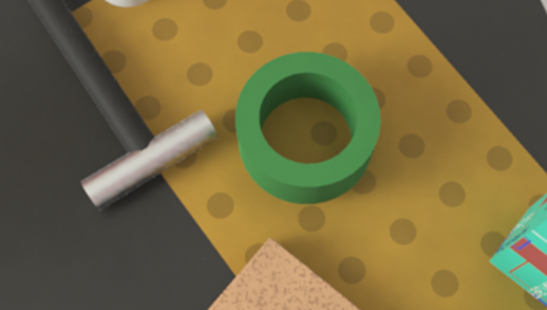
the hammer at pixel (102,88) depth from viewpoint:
59.3 cm
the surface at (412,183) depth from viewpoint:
59.0 cm
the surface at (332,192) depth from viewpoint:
56.4 cm
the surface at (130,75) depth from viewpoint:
62.5 cm
